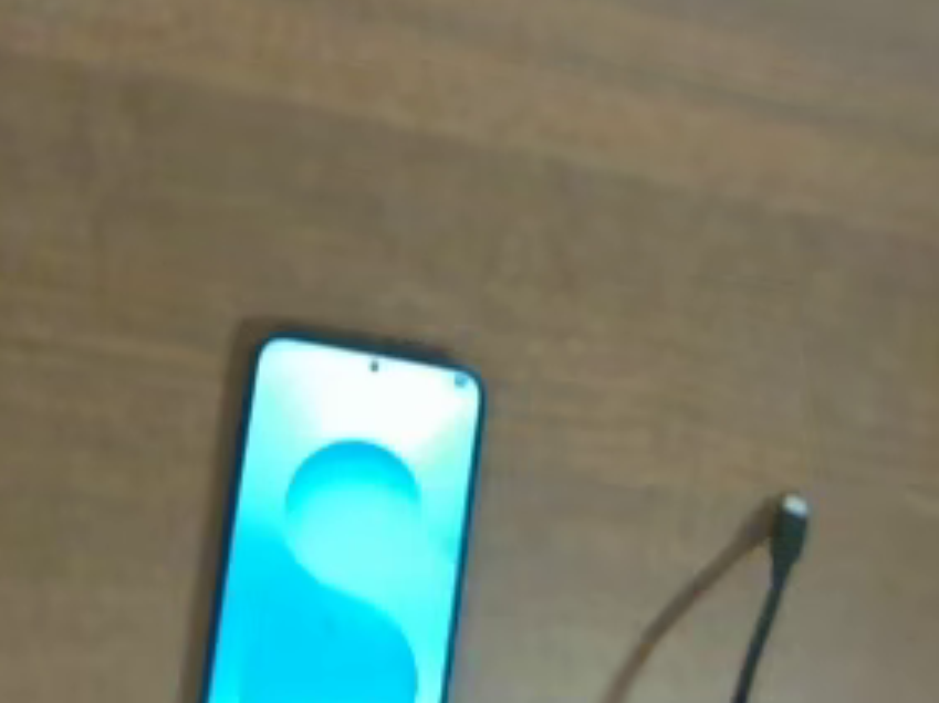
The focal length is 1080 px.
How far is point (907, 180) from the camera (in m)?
0.416
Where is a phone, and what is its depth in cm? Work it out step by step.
Location: (363, 422)
Endpoints: (218, 595), (455, 627)
Apparent size = sqrt((455 - 218)^2 + (627 - 595)^2) = 239 px
Physical size: about 7.5 cm
Distance = focal length * physical size / apparent size = 1080 * 7.5 / 239 = 33.9 cm
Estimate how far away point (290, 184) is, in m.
0.342
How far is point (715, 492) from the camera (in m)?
0.380
